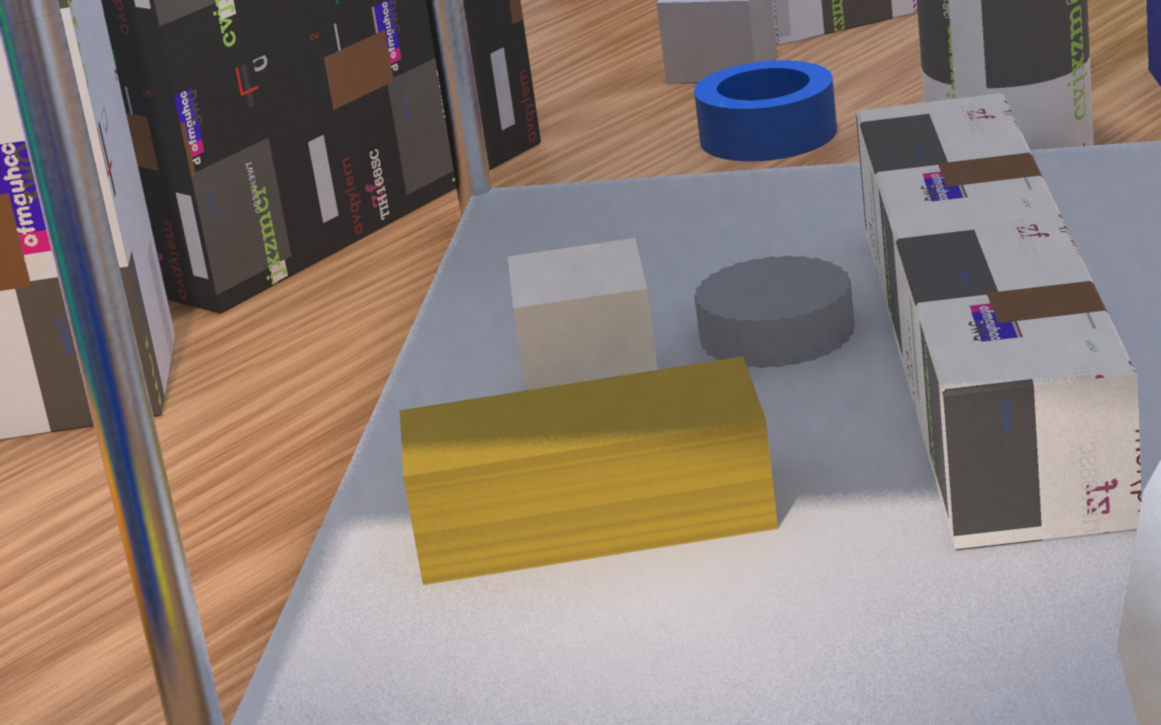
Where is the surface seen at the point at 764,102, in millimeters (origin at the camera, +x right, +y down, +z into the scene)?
(62, -87, 822)

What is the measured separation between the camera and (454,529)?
561 mm

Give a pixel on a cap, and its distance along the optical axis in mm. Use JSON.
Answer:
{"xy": [775, 311], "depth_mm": 645}

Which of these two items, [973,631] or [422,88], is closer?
[973,631]

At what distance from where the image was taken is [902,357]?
63.4cm

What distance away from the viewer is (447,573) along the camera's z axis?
566 millimetres

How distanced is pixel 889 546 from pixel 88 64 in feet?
0.869

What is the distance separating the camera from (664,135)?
861 mm

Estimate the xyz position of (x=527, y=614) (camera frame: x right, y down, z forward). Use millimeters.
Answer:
(-12, 57, 549)

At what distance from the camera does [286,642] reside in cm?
55.1

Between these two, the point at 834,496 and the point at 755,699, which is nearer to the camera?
the point at 755,699

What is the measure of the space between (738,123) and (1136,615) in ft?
1.650

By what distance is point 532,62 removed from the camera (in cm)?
95.3

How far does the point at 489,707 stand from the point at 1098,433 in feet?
0.478

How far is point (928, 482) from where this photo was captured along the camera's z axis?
580 mm

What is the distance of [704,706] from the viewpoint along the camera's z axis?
507 millimetres

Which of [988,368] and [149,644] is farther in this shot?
[988,368]

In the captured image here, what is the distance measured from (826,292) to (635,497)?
11.5cm
